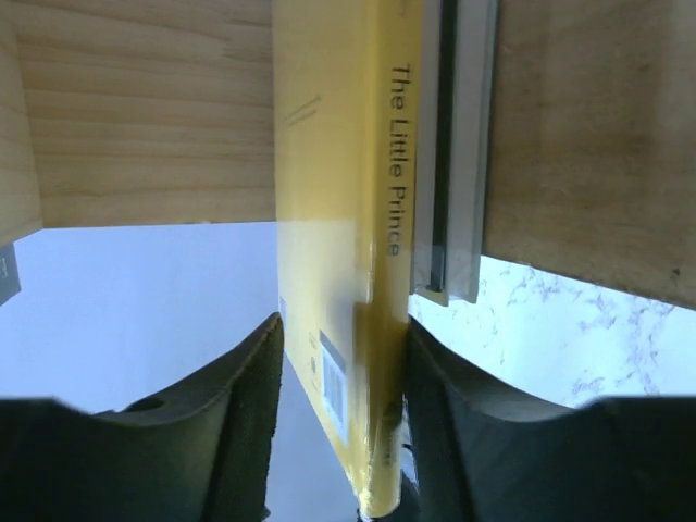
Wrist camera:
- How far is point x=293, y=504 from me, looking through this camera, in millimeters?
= 791
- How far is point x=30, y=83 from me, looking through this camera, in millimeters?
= 237
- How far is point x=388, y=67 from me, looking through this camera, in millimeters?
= 104
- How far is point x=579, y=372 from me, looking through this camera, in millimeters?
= 392
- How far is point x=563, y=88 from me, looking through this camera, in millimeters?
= 140
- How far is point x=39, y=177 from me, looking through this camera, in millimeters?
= 245
